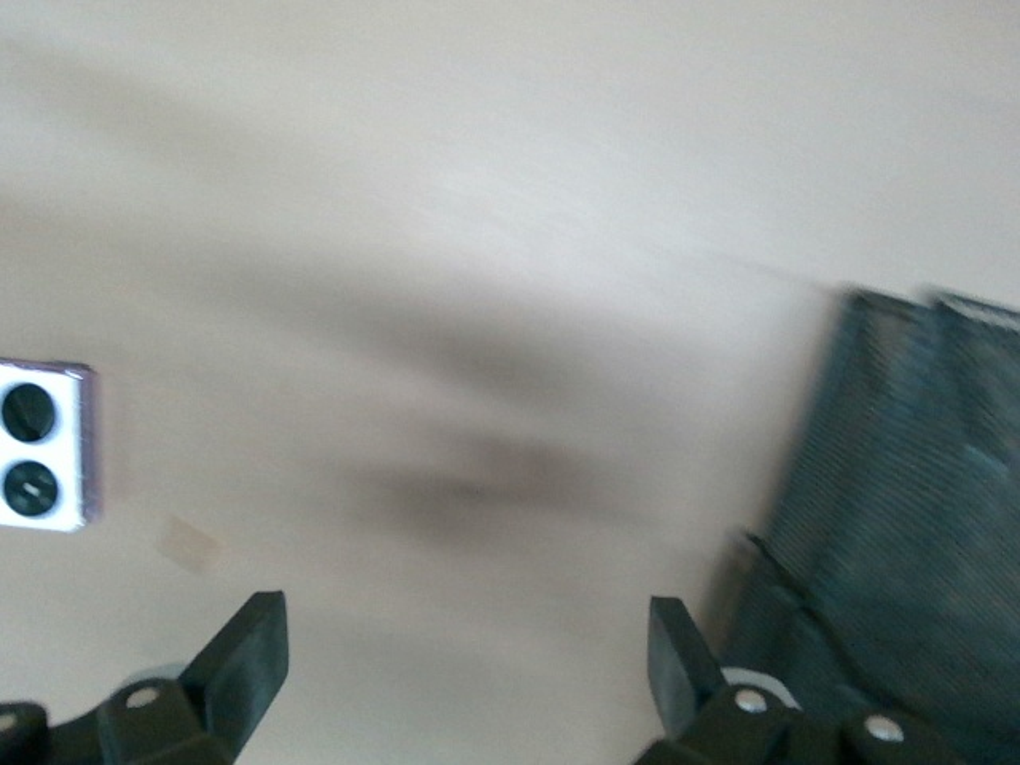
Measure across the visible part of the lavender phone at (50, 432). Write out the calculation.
Physical span ≈ 8.8 cm
Endpoints: (50, 364), (50, 529)
Span in pixels = 529 - 364 = 165 px
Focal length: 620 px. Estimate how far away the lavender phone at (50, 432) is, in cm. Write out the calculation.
Depth = focal length * physical span / span in pixels = 620 * 8.8 / 165 = 33.1 cm
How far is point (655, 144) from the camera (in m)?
0.29
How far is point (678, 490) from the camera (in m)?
0.32
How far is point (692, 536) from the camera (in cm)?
32.5
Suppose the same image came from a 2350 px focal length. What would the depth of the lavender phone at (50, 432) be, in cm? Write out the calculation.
Depth = focal length * physical span / span in pixels = 2350 * 8.8 / 165 = 125.3 cm
